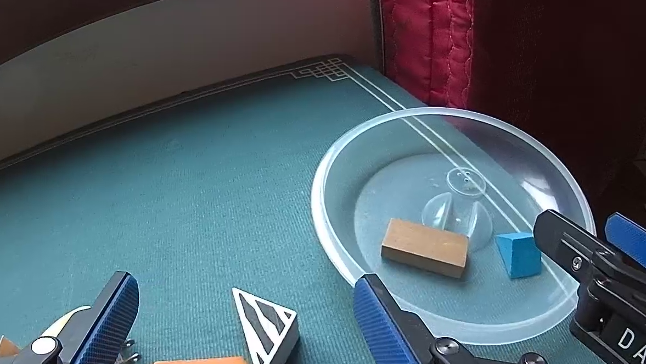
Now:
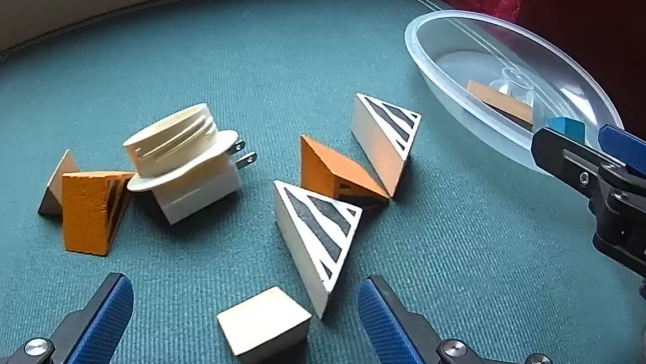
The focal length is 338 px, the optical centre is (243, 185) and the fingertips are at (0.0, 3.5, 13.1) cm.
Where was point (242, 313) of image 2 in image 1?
out of view
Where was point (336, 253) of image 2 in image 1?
out of view
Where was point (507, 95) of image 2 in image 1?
[440, 224]
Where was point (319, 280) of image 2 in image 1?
out of view
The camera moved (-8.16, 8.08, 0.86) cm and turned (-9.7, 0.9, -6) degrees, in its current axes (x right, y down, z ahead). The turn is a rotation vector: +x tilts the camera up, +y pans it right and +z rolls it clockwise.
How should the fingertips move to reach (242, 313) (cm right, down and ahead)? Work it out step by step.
Match in image 1: out of view, so can't triangulate
Estimated depth ≈ 13.2 cm
Right of the camera ≈ -0.1 cm
Down from the camera ≈ 5.3 cm
From the fingertips = (right, down, depth) − fingertips = (-0.1, 5.3, 13.2) − (0.0, 3.5, 13.1) = (-0.1, 1.8, 0.1) cm
Would closing now pinch that exact spot? maybe
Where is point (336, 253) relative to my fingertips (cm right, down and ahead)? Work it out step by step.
Match in image 1: out of view, so can't triangulate
Estimated depth ≈ 12.2 cm
Right of the camera ≈ 3.5 cm
Down from the camera ≈ 2.5 cm
From the fingertips = (right, down, depth) − fingertips = (3.5, 2.5, 12.2) − (0.0, 3.5, 13.1) = (3.5, -1.0, -0.9) cm
Would closing now pinch that exact spot? maybe
